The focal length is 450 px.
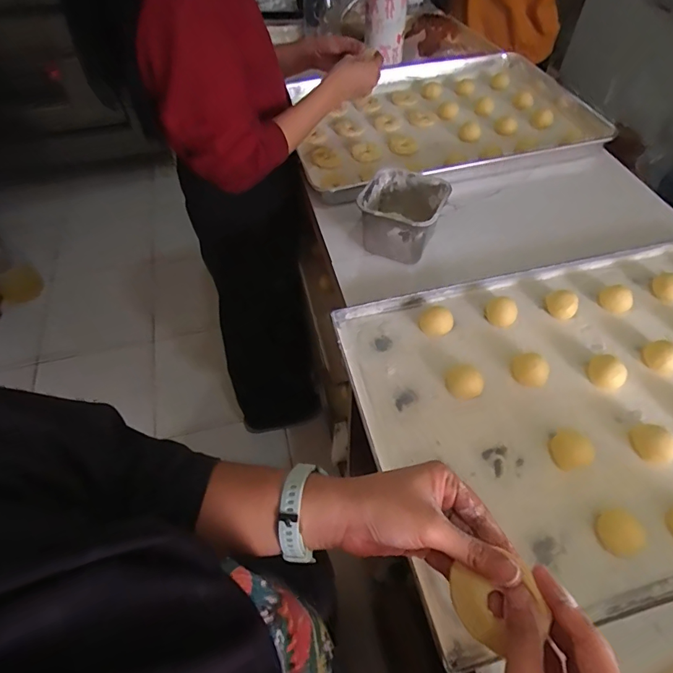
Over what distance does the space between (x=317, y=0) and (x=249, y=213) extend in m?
0.514

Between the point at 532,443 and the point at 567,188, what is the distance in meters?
0.509

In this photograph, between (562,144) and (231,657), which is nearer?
(231,657)

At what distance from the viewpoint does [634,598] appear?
16.34 inches

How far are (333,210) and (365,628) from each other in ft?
2.876

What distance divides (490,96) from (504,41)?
43.5 centimetres

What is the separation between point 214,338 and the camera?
61.97 inches

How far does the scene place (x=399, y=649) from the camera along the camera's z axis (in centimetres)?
89.7

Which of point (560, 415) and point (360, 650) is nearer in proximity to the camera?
point (560, 415)

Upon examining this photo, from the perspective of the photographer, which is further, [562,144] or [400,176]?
[562,144]

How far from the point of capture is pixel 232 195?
2.420 feet

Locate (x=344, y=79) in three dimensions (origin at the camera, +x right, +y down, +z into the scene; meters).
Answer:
(0.013, -0.391, 0.678)

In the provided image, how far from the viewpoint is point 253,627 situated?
0.714 ft

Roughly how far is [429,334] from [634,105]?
59.73 inches

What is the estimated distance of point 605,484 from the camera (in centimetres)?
47.3

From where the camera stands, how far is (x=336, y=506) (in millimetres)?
298

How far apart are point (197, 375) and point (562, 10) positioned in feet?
6.911

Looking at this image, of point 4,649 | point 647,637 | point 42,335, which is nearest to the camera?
point 4,649

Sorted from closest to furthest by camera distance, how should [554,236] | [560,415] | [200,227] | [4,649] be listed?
[4,649] < [560,415] < [554,236] < [200,227]

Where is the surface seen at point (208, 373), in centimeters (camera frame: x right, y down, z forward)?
(-46.4, 13.3, 161.1)

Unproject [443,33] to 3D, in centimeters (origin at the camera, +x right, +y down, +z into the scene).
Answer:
(27.1, -76.8, 112.9)

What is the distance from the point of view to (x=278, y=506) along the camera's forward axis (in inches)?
12.04

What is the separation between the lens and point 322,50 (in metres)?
0.771
